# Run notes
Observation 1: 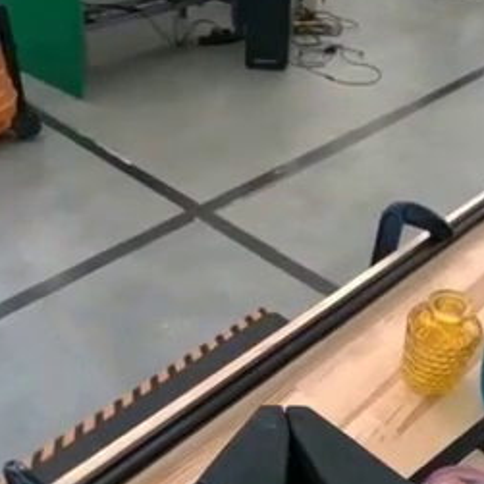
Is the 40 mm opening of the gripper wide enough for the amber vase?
no
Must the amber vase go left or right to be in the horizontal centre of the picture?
left
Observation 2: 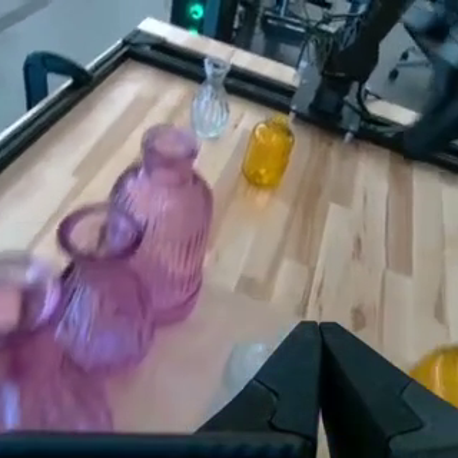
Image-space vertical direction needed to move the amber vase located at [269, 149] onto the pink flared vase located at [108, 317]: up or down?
down
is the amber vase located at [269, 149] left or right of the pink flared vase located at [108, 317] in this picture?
right
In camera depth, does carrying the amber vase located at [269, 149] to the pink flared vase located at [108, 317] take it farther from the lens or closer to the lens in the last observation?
closer
